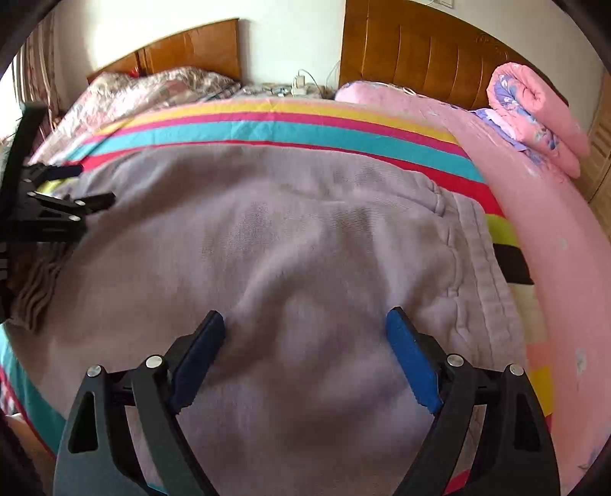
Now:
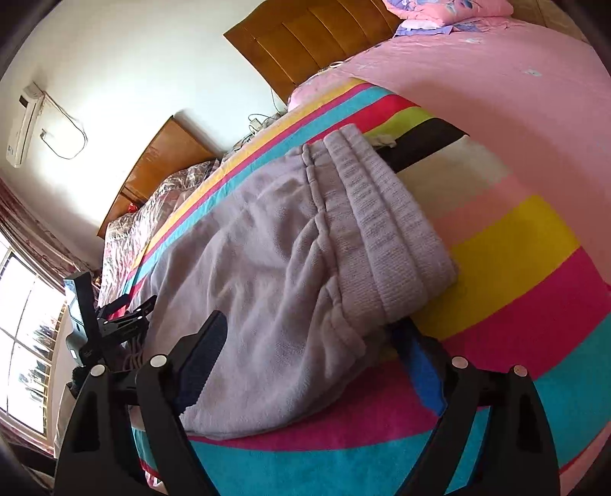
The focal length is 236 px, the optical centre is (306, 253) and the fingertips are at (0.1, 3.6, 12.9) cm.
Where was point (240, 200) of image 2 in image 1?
[326, 175]
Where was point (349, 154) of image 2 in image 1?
[478, 241]
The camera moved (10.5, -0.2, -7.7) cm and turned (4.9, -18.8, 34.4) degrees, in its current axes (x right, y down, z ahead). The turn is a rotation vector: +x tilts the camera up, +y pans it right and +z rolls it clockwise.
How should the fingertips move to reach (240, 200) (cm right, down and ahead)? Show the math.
Same point in image 1: (326, 175)
Lens distortion: small
Without the rotation = (326, 175) rotated by (-4.9, 18.8, -34.4) degrees = (358, 172)
Shift in x = 358 - 240 = 118 px
Pixels from centre = 358 - 306 = 52 px
Depth = (focal length · move right - pixels from centre · move ahead) / shift = (236 · 10.5 - 52 · (-7.7)) / 118 = (2478 - (-400.4)) / 118 = 2878.4 / 118 = 24.4 cm
Right of the camera ≈ -7.1 cm
Down from the camera ≈ -5.7 cm
From the fingertips = (right, down, depth) - fingertips = (-7.1, -5.7, 24.4) - (0.1, 3.6, 12.9) = (-7.2, -9.3, 11.5) cm
Would closing now pinch that exact spot? no
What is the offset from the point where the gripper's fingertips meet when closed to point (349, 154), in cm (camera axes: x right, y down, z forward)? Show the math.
Same point in image 1: (478, 241)
Lens distortion: too large to triangulate
Depth by eye ≈ 17.0 cm
Right of the camera ≈ 3.3 cm
Down from the camera ≈ -7.7 cm
From the fingertips = (right, down, depth) - fingertips = (3.3, -7.7, 17.0) - (0.1, 3.6, 12.9) = (3.2, -11.3, 4.1) cm
Would closing now pinch that exact spot? no
